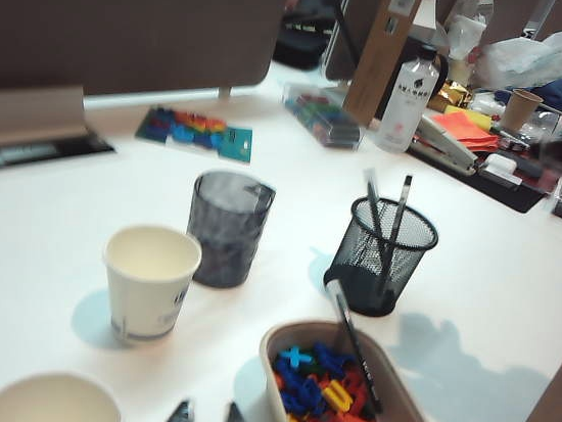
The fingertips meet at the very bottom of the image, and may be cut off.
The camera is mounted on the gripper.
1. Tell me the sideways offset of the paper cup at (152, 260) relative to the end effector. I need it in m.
Maybe 0.079 m to the left.
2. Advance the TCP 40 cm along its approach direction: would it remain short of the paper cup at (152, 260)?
No
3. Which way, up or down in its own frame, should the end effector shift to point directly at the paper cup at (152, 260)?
The gripper should go down.
